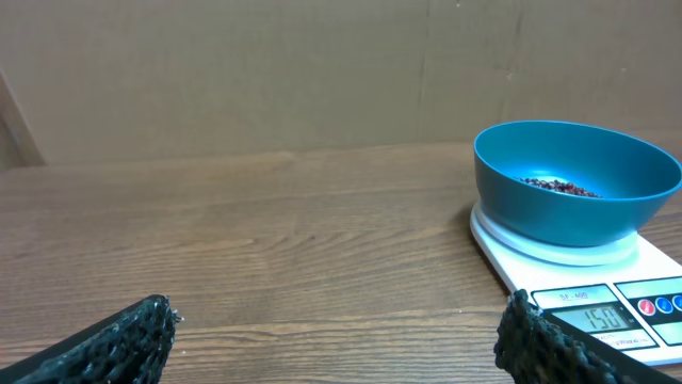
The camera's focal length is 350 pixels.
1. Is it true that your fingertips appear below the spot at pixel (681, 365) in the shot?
No.
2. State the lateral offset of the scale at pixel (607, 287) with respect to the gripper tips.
Right: 9 in.
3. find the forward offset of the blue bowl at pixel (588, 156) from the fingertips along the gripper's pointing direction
11 in.
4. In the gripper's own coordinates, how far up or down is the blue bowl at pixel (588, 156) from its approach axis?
Down: 2 in.
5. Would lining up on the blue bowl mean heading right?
Yes.
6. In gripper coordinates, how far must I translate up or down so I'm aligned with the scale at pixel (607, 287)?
Down: 5 in.
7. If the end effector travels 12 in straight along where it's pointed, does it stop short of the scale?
No.
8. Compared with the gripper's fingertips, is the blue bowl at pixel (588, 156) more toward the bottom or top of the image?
Top.
